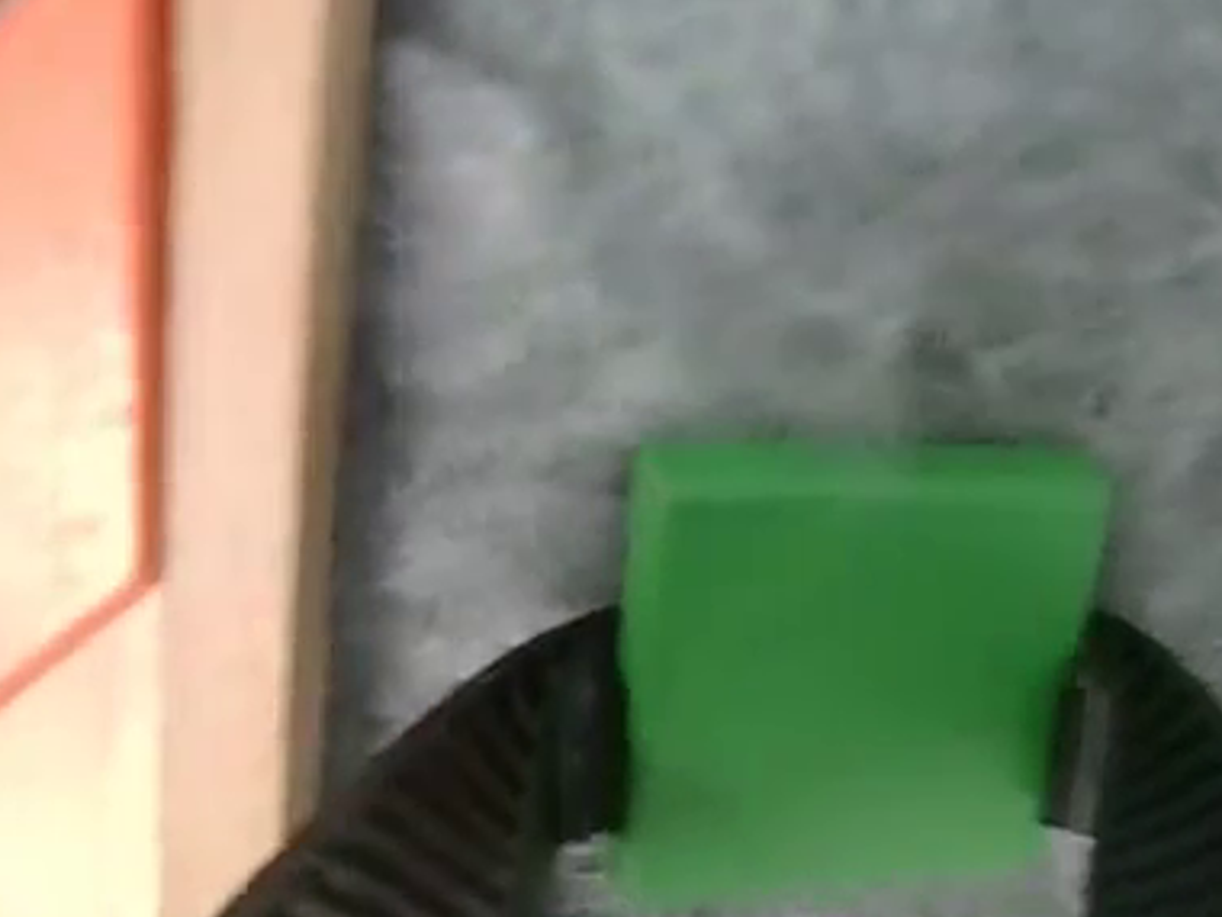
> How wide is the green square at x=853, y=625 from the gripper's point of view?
The green square at x=853, y=625: about 3.3 centimetres.
